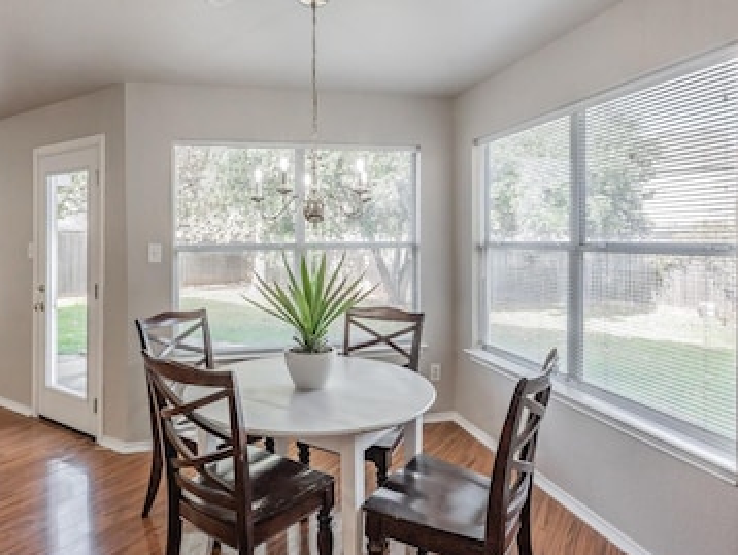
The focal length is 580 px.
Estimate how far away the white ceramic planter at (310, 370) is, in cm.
240.4
